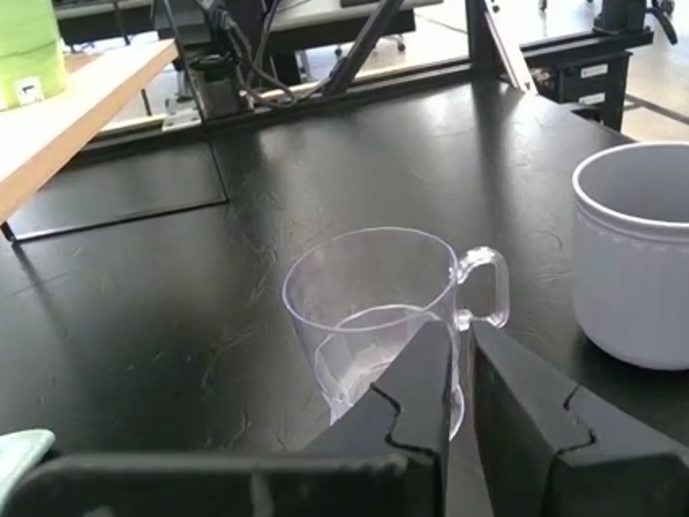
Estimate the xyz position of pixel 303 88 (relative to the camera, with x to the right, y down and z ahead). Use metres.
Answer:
(-0.055, -0.242, 0.757)

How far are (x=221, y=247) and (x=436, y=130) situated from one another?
0.892 ft

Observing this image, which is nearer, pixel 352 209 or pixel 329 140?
pixel 352 209

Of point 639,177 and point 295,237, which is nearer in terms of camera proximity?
point 639,177

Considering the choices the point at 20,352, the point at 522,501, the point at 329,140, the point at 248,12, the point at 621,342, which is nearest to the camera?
the point at 522,501

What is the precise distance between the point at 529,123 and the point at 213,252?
1.127 ft

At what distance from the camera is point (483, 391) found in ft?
0.285

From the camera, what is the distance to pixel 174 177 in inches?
23.56

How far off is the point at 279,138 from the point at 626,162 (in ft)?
1.517

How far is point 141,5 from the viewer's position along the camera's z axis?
112.1 centimetres

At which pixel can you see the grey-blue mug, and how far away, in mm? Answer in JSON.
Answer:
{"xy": [675, 252], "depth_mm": 194}

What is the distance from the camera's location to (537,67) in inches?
30.46

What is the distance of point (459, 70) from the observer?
0.733 m

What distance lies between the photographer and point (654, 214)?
0.254 meters

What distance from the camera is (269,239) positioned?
43.3cm

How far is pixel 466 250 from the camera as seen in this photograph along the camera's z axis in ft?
1.172

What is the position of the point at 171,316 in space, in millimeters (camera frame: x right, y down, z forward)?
(-113, 39, 365)

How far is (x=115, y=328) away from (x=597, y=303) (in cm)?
30.1

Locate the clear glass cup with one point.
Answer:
(376, 324)
